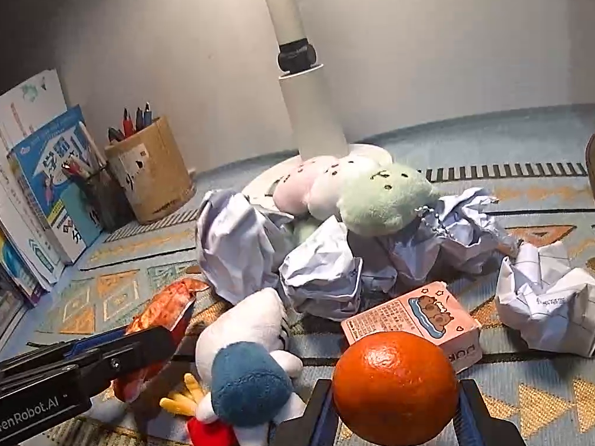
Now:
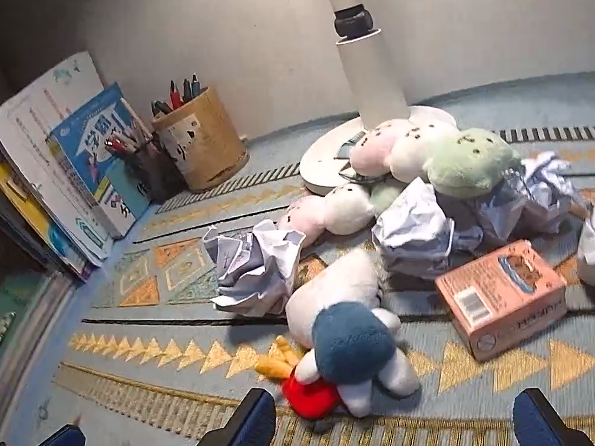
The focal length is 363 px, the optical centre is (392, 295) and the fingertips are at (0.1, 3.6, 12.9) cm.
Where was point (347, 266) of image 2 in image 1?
[251, 306]
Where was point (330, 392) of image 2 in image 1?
[227, 433]
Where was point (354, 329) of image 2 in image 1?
[247, 371]
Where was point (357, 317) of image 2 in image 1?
[251, 359]
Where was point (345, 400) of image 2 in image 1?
[241, 442]
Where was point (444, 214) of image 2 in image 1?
[352, 253]
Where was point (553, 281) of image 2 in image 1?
[465, 325]
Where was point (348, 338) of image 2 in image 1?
[239, 380]
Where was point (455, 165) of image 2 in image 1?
[365, 202]
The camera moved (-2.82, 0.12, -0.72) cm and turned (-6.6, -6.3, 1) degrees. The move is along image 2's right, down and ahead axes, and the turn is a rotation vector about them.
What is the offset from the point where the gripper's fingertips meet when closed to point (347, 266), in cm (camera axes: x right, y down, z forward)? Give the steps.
Same point in image 1: (251, 306)
Lens distortion: too large to triangulate
Depth ≈ 18.5 cm
Right of the camera = (x - centre x) × depth / focal length = (347 - 392) × 18.5 / 363 = -2.3 cm
Down from the camera = (y - centre y) × depth / focal length = (266 - 295) × 18.5 / 363 = -1.5 cm
From the fingertips = (right, down, depth) - fingertips = (-2.3, -1.5, 18.5) - (0.1, 3.6, 12.9) = (-2.4, -5.1, 5.6) cm
Would closing now pinch that exact spot? no
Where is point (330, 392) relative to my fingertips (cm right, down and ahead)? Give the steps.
Same point in image 1: (227, 433)
Lens distortion: too large to triangulate
Depth ≈ 16.7 cm
Right of the camera ≈ -3.0 cm
Down from the camera ≈ 4.6 cm
From the fingertips = (right, down, depth) - fingertips = (-3.0, 4.6, 16.7) - (0.1, 3.6, 12.9) = (-3.1, 1.0, 3.8) cm
Would closing now pinch that exact spot? no
